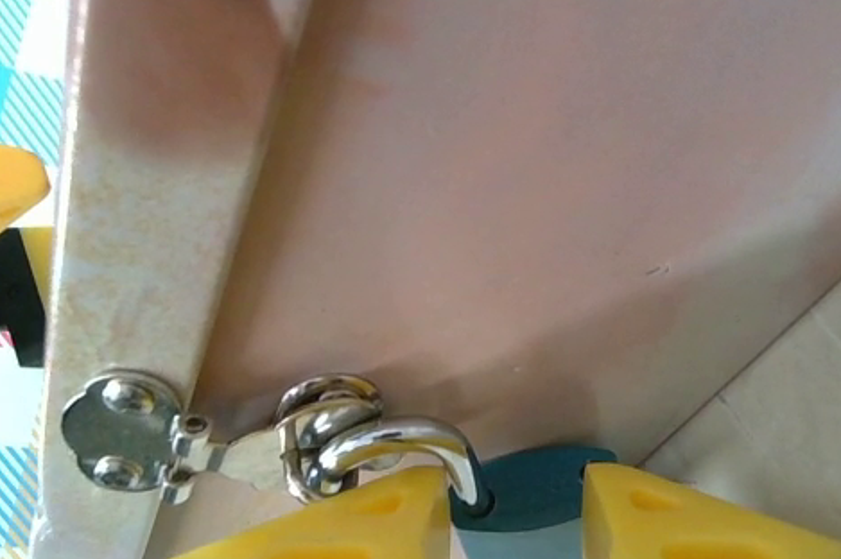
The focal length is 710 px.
Since the padlock won't move, the latch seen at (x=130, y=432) must go to the right in the image to meet it.
The way the padlock must go, vertically in the frame, to land at the latch is up.
